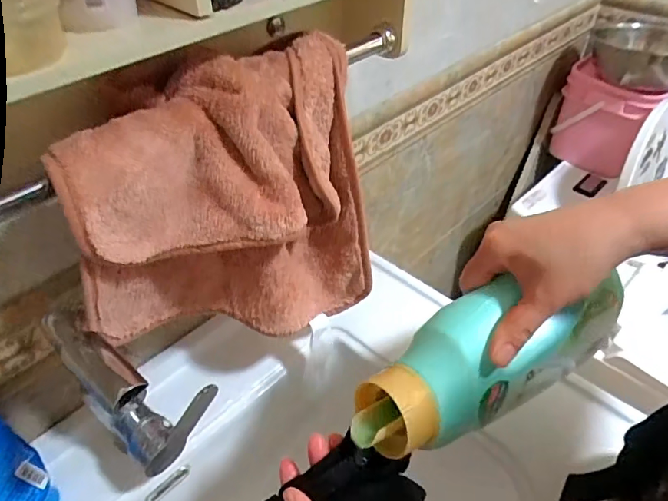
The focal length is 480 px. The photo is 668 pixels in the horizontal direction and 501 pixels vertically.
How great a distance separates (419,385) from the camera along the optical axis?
13.71 inches

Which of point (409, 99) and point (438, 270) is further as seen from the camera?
point (438, 270)

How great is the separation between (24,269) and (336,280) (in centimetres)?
30.4

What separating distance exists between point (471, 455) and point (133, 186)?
0.411 meters

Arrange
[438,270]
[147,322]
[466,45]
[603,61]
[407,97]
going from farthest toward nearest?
[438,270] → [466,45] → [603,61] → [407,97] → [147,322]

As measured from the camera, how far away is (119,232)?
351mm

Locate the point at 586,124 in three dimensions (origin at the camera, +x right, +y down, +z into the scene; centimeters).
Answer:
(58.3, -29.2, 111.6)

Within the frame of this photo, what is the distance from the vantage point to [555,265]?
0.325m

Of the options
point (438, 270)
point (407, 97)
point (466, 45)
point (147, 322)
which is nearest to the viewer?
point (147, 322)

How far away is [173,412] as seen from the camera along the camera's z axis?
0.579 meters

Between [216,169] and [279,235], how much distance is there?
72 millimetres

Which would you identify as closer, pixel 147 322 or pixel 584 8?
pixel 147 322

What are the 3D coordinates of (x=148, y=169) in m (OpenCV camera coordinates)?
(-0.133, -0.058, 0.347)

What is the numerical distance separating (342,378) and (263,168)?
33.6cm

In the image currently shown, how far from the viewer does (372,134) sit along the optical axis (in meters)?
0.717

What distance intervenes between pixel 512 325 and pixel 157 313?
0.326 metres

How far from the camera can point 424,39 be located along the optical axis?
101.3 cm

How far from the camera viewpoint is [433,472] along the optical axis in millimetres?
483

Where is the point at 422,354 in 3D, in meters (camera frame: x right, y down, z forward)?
(0.065, 0.077, 0.356)

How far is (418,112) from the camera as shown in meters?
0.785

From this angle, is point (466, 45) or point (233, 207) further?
point (466, 45)

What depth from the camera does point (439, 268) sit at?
1298 mm

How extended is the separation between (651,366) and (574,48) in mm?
889
